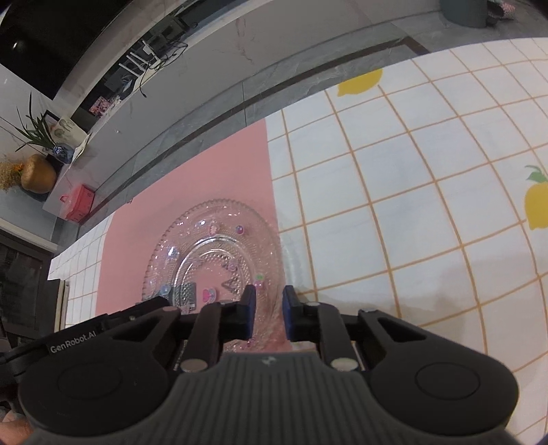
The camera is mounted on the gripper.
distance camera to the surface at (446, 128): 153 millimetres
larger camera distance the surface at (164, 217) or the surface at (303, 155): The surface at (164, 217)
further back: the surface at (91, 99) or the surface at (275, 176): The surface at (91, 99)
